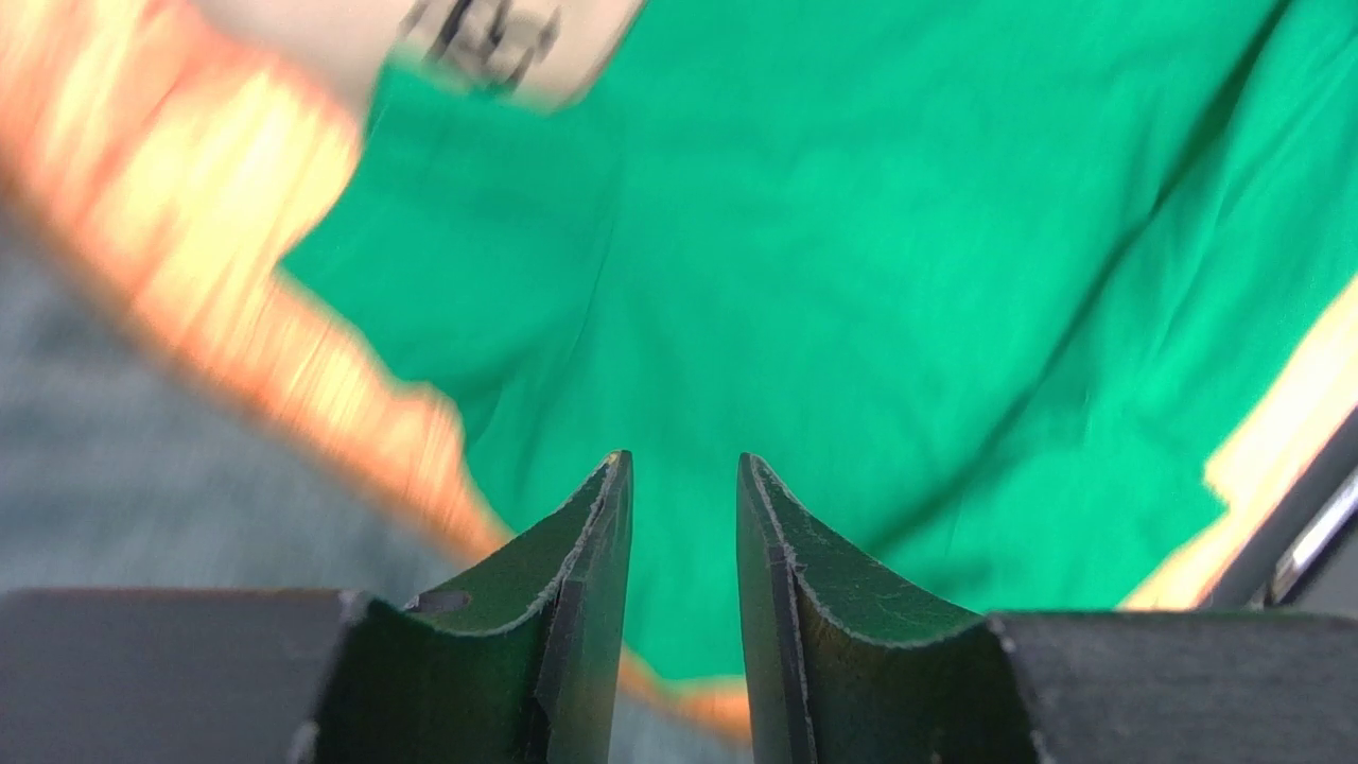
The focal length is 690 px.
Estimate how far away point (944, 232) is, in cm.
31.0
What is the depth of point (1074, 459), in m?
0.318
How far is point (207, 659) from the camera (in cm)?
3.2
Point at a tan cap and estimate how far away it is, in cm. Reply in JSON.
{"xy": [525, 49], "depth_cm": 30.4}
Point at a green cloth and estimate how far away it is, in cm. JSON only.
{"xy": [917, 245], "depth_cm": 31.2}
